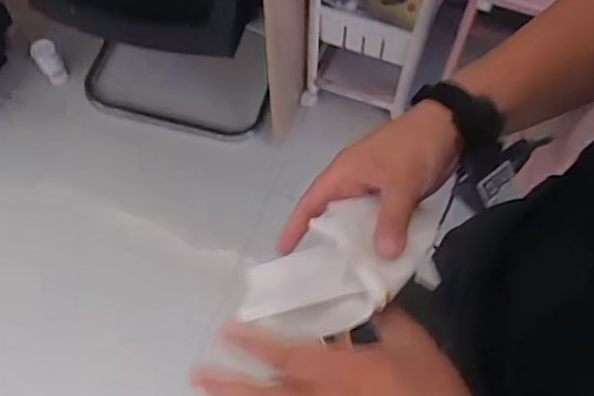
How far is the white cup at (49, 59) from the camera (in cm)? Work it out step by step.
Opposite edges: (37, 39), (61, 84)
Actual size ≈ 14.4 cm
Apparent size = √((61 − 37)² + (84 − 39)²) = 51 px
Focal length ≈ 600 px
Depth = focal length × actual size ÷ apparent size = 600 × 14.4 ÷ 51 = 169.4 cm
